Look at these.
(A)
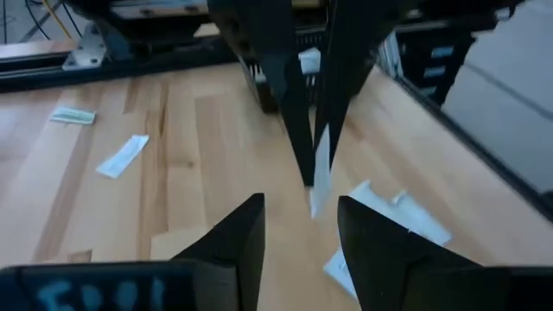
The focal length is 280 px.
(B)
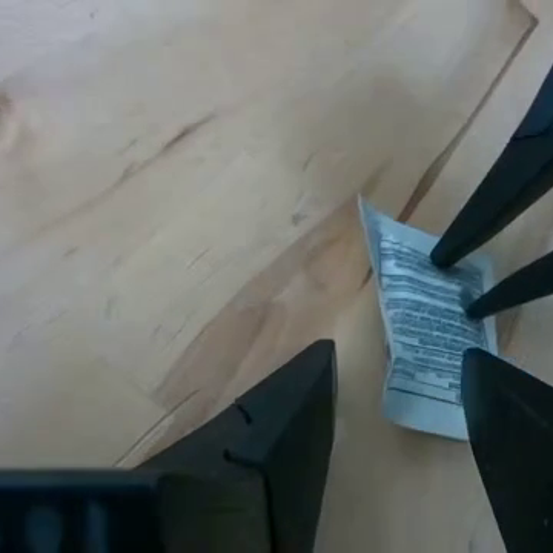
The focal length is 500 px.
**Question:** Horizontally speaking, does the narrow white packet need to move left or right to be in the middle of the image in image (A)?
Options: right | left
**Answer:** right

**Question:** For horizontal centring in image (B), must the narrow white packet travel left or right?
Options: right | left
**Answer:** left

